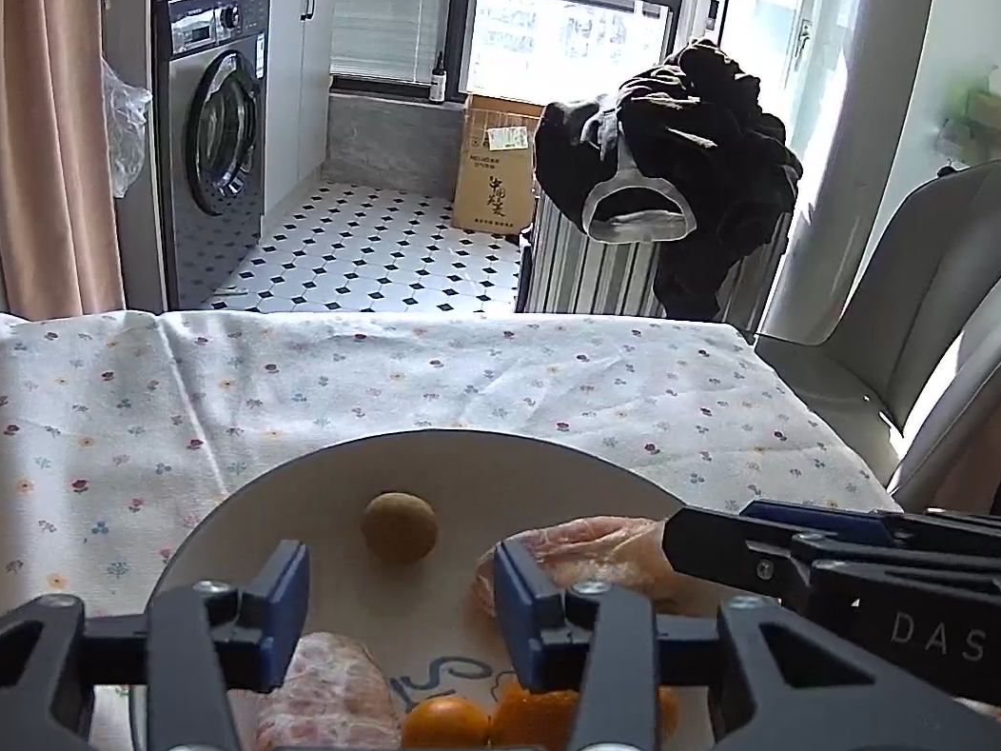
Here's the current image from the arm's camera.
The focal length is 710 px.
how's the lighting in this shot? bright backlight from the window, with the plate in shadow
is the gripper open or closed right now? it's open, with a gap between its jaws.
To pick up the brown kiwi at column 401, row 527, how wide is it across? 2.6 cm
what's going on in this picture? a gripper is held over a plate of fruit on a table with a floral cloth, with a washing machine, a cardboard box and a pile of dark clothes in the background.
